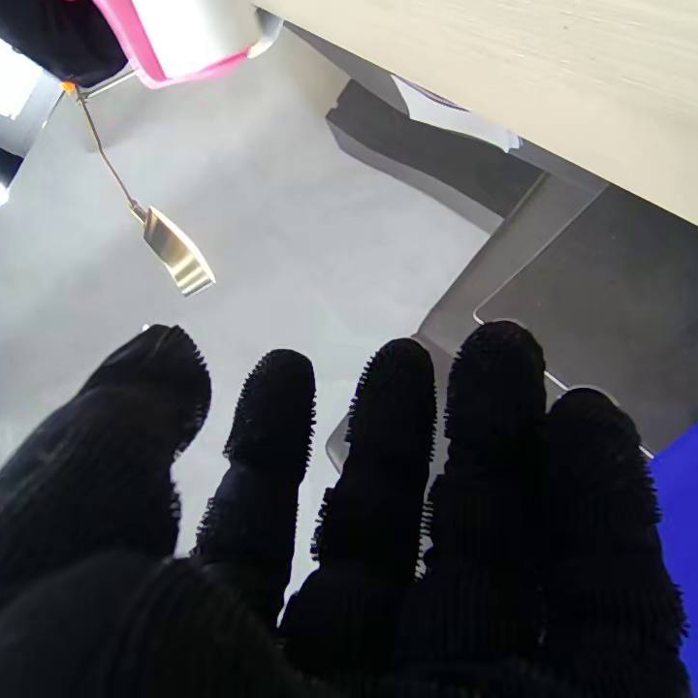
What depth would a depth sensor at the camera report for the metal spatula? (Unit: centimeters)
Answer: 85.2 cm
